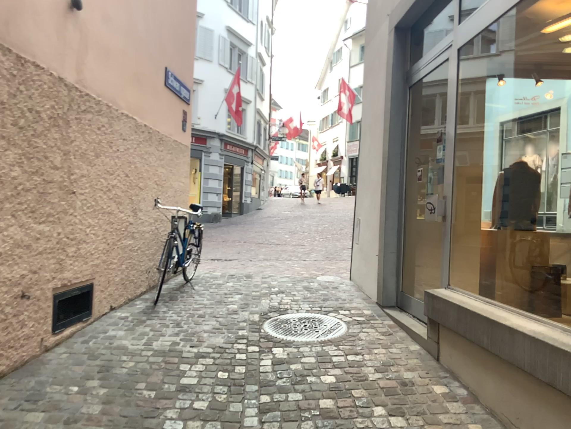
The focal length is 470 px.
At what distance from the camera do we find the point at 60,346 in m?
3.42

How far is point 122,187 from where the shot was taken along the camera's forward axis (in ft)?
14.6

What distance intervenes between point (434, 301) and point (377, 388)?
0.69 meters

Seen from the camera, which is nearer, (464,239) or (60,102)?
(60,102)

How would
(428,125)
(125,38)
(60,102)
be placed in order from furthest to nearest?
1. (428,125)
2. (125,38)
3. (60,102)

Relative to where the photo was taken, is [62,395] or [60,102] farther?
[60,102]

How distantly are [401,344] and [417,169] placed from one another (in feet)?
5.92

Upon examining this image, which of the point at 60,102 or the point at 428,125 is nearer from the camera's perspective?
the point at 60,102

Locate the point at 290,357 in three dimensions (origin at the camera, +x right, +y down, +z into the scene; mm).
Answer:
(66, 1025, 3406)

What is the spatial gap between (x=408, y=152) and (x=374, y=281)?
51.9 inches

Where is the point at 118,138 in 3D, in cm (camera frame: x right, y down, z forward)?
(-148, -69, 431)

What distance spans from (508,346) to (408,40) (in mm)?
3201

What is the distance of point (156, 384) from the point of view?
114 inches

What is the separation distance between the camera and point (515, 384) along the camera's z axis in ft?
7.40

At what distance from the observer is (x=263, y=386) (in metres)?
2.93

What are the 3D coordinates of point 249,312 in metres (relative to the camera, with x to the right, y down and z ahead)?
(-0.30, 0.94, 4.55)

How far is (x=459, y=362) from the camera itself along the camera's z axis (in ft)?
9.31

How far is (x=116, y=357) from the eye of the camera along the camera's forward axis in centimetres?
328

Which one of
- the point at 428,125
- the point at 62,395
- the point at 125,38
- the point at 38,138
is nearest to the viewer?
the point at 62,395

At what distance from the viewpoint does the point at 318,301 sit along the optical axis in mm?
4957

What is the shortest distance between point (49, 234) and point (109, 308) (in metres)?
1.35

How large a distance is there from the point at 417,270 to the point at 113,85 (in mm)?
3278

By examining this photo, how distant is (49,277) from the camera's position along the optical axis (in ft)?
10.6
